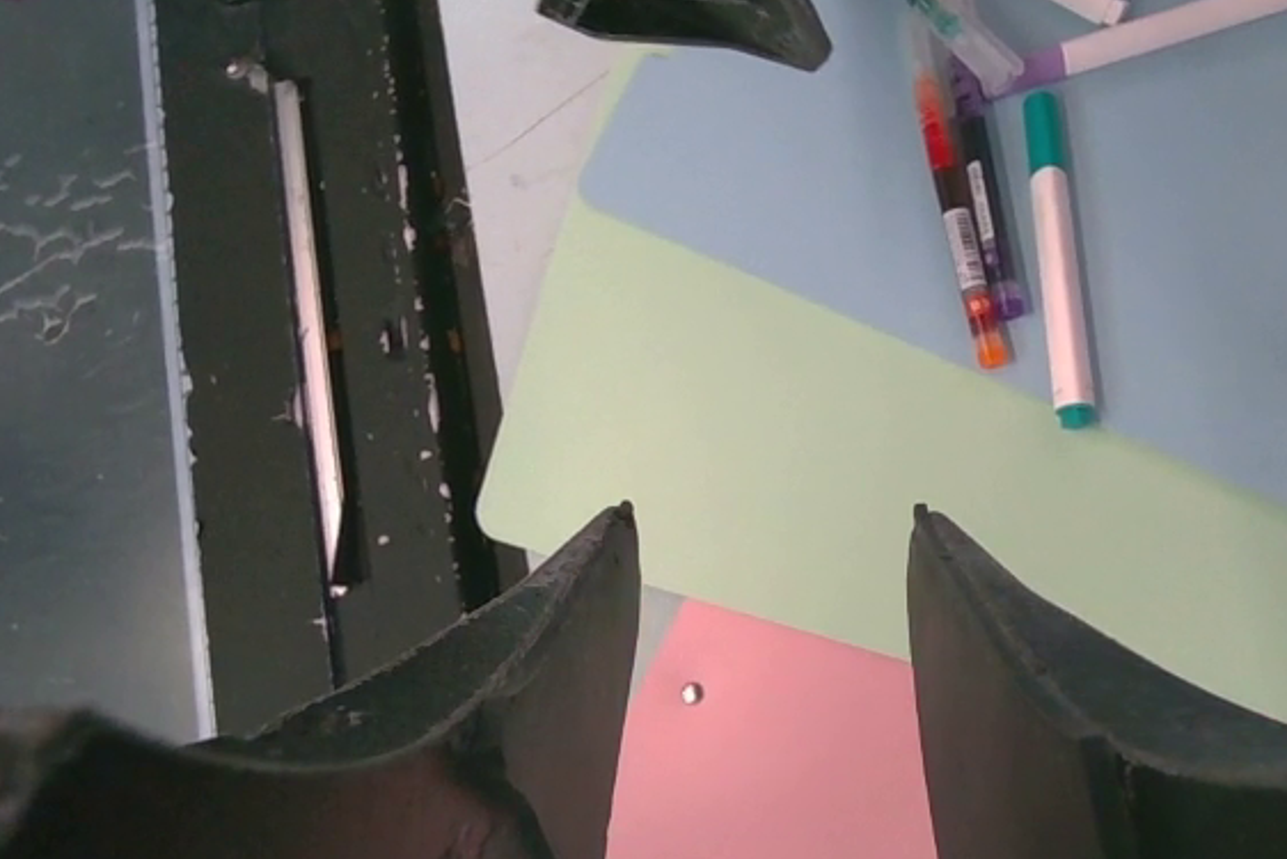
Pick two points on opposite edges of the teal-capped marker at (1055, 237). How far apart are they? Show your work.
True span: about 12.3 cm
Edge pixels: (1039, 92), (1077, 426)
Apparent span = sqrt((1077 - 1039)^2 + (426 - 92)^2) = 336 px
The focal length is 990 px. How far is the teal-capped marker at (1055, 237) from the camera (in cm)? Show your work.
Depth = focal length * true span / apparent span = 990 * 12.3 / 336 = 36.2 cm
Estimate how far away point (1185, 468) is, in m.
0.329
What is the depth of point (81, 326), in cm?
44.7
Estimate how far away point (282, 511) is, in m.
0.411
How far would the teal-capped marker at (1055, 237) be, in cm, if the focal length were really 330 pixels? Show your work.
Depth = focal length * true span / apparent span = 330 * 12.3 / 336 = 12.1 cm
